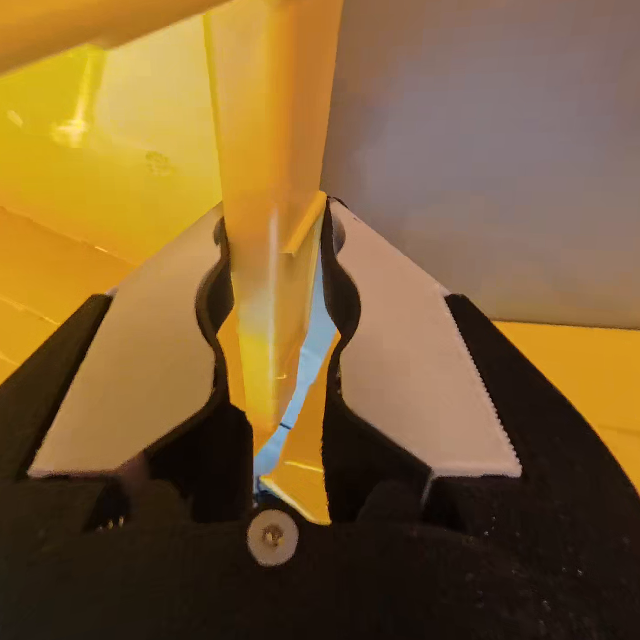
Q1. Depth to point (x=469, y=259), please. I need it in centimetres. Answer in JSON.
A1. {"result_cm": 20.6}

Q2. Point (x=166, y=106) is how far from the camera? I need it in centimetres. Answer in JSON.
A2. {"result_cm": 14.8}

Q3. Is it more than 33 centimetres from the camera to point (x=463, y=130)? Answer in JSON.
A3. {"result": false}

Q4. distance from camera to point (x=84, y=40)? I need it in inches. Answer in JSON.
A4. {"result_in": 1.8}

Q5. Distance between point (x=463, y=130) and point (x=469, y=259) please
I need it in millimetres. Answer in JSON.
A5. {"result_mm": 68}

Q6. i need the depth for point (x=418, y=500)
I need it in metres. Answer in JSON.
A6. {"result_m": 0.067}

